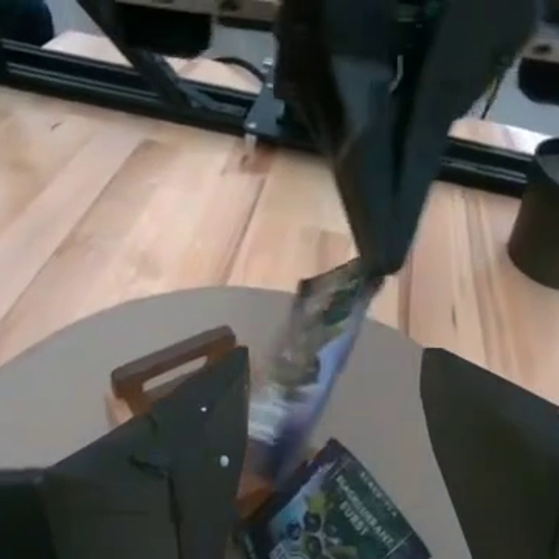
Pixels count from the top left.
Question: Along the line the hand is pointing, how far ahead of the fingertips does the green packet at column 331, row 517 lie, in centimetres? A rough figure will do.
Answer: 7 centimetres

